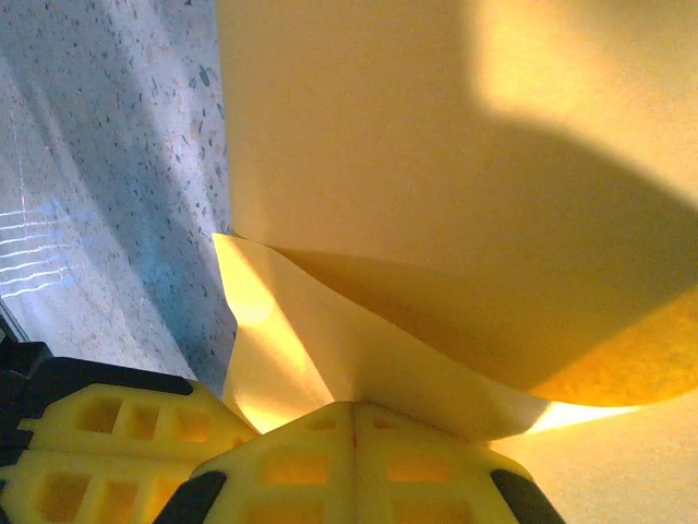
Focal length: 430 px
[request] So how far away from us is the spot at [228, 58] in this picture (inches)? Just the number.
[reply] 3.6
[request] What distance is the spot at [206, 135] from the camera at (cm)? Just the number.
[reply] 10.5
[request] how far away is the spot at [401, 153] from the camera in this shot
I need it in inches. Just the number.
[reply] 2.6
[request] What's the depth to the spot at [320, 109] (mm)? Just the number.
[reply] 77
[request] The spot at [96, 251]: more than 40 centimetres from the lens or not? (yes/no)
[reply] no
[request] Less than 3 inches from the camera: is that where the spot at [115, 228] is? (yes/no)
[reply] no
